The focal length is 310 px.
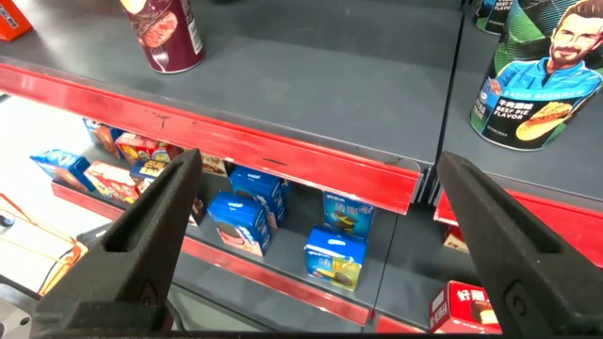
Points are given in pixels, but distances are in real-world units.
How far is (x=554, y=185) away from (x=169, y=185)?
255mm

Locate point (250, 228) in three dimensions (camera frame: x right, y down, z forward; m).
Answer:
(-0.085, 0.101, 0.520)

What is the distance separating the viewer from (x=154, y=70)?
14.10 inches

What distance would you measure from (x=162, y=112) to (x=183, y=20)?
3.90 inches

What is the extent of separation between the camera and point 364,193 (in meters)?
0.270

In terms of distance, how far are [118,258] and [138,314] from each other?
0.056 feet

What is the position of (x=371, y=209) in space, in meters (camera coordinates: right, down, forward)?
(0.125, 0.072, 0.543)

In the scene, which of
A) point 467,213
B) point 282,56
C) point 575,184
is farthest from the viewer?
point 282,56

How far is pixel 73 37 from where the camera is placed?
0.417 m

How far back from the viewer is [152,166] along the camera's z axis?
0.601 meters

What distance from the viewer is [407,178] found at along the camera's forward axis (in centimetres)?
24.7

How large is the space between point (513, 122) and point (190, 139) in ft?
0.958

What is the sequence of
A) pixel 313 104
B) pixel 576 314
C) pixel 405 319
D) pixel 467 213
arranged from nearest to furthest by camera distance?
pixel 576 314, pixel 467 213, pixel 313 104, pixel 405 319

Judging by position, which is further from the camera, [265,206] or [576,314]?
[265,206]

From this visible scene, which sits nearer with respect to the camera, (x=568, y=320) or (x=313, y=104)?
(x=568, y=320)

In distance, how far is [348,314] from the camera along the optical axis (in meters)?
0.566

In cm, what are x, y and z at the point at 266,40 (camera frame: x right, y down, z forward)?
(-4.3, -16.0, 38.3)

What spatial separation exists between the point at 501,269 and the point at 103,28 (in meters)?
0.528

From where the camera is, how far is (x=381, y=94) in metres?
0.301

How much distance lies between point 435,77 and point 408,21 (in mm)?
119

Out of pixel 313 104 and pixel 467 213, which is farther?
pixel 313 104

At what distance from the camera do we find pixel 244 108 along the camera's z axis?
306 millimetres

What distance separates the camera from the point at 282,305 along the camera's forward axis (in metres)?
0.654
